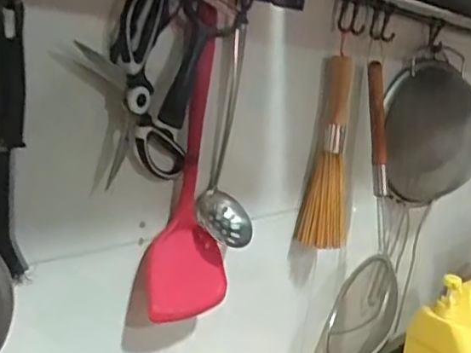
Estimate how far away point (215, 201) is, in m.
0.635
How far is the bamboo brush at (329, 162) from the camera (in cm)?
83.4
